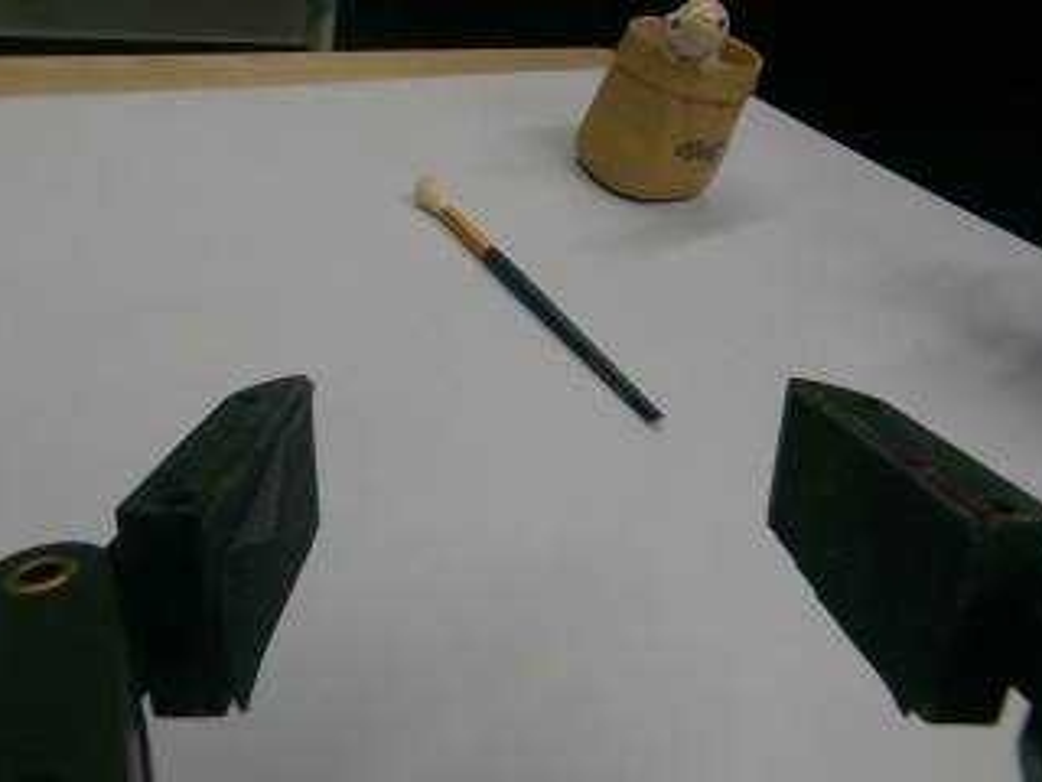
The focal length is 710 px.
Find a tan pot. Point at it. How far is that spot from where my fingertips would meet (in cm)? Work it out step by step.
Where the fingertips would meet: at (539, 431), depth: about 11.2 cm
Tan pot: at (665, 112), depth: about 36.0 cm
Forward = object depth - fingertip depth = 36.0 - 11.2 = 24.8 cm
Right of the fingertips: about 8.8 cm
Down from the fingertips: about -14.9 cm
Total distance = sqrt(forward^2 + right^2 + down^2) = sqrt(24.8^2 + 8.8^2 + (-14.9)^2) = 30.2 cm
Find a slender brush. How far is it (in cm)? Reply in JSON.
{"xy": [434, 200], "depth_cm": 32.9}
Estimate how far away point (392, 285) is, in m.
0.284
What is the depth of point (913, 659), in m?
0.075
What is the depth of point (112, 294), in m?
0.243
